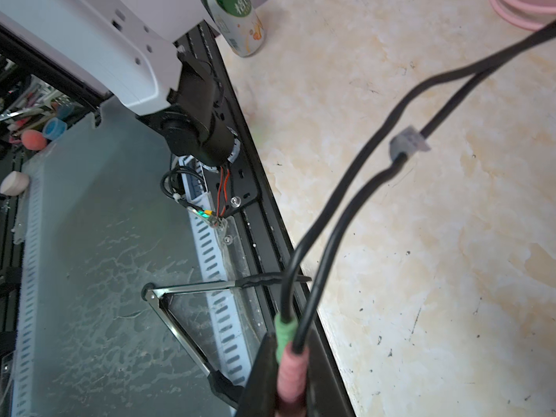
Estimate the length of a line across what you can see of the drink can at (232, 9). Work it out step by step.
Physical size ≈ 6.2 cm
Edges: (213, 19), (250, 1)
Size in the image = √((250 - 213)² + (19 - 1)²) = 41 px
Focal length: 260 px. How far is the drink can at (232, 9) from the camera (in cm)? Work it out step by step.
Distance from the camera = focal length × physical size / size in the image = 260 × 6.2 / 41 = 39.3 cm
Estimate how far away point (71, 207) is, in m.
0.508
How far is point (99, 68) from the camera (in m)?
0.229
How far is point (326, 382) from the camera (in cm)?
6.8
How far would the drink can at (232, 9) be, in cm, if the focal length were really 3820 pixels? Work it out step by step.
Distance from the camera = focal length × physical size / size in the image = 3820 × 6.2 / 41 = 577.7 cm
